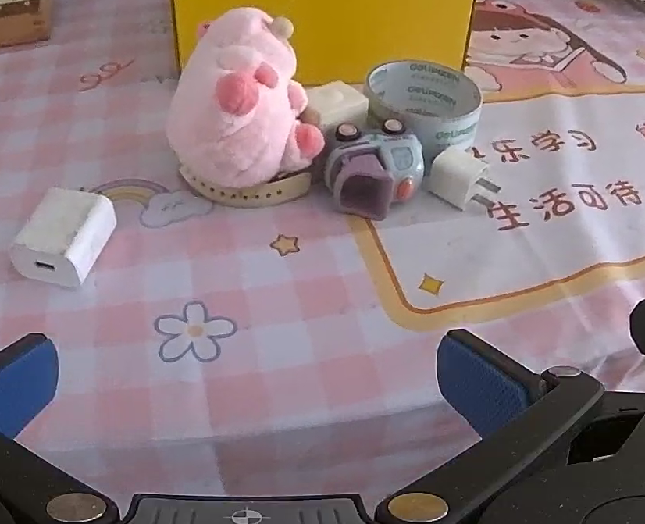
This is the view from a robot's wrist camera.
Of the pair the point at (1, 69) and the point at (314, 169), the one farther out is the point at (1, 69).
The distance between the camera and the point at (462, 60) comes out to 0.460 metres.
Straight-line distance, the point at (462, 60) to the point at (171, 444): 0.378 metres.
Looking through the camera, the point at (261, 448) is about 0.251 metres away.
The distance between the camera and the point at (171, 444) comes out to 0.241 metres.
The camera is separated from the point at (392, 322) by 0.293 metres.
